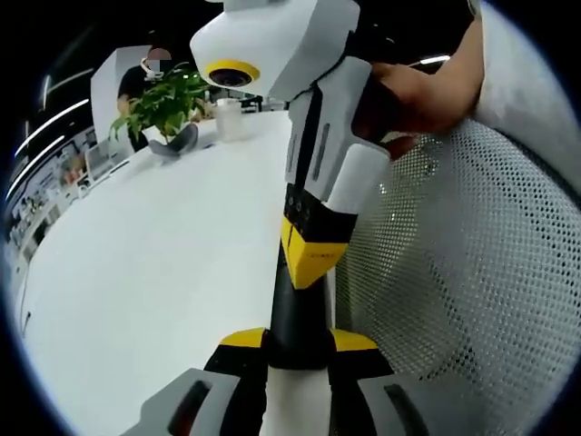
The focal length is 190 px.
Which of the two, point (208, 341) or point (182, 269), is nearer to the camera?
point (208, 341)

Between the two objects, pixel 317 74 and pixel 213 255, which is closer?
pixel 317 74

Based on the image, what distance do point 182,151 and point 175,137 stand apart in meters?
0.080

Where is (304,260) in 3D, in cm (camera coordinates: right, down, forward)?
(0.2, 1.3, 9.4)

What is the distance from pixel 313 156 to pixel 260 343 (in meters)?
0.094

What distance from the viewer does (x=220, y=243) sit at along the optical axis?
19.8cm

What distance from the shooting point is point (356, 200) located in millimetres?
71

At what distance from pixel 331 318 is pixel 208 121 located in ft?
4.956

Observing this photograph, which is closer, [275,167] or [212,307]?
[212,307]

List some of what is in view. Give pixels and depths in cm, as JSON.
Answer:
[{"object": "white table", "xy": [154, 263], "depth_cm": 17.3}, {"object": "potted plant", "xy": [168, 114], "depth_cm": 41.3}, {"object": "pale cup", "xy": [230, 118], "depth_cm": 47.3}, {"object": "black remote control", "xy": [299, 309], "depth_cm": 11.6}]

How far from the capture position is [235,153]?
42.7cm

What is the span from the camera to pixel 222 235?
20.7 cm

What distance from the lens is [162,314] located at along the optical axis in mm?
129

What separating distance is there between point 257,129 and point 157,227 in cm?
59.2

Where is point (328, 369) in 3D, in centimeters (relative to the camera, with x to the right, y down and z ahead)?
(1.7, 8.1, 9.3)

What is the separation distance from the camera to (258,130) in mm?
639

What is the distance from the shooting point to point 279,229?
21.4 centimetres

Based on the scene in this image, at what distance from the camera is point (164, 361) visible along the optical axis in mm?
97
